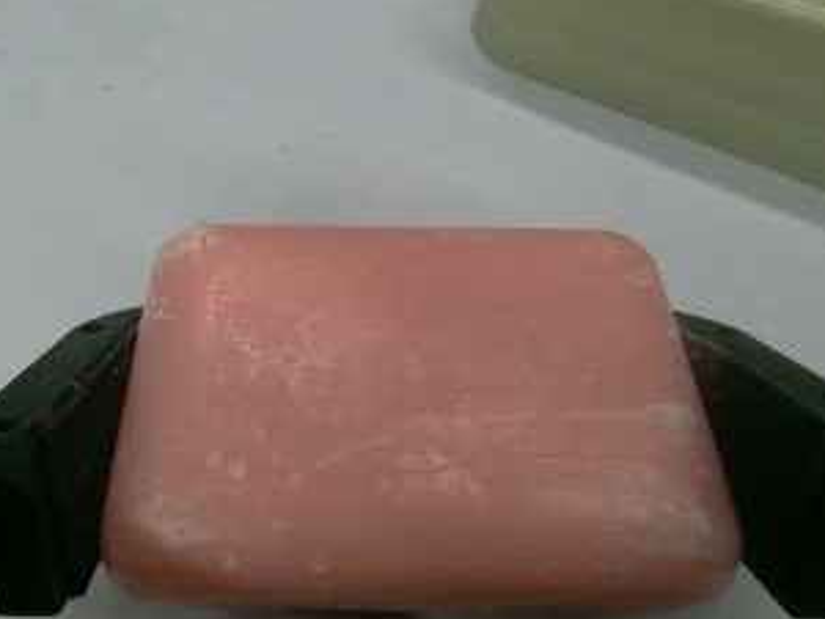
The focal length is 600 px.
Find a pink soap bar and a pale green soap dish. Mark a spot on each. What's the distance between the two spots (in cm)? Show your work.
Pink soap bar: pixel (416, 438), depth ≈ 6.9 cm
Pale green soap dish: pixel (779, 72), depth ≈ 11.8 cm
Difference in the image plane ≈ 10.0 cm
Depth difference = 11.8 - 6.9 = 4.9 cm
Distance = √(difference in the image plane² + depth difference²) = √(10.0² + 4.9²) = 11.1 cm
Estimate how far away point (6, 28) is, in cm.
16.7
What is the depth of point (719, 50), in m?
0.121
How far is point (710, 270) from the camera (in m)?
0.121
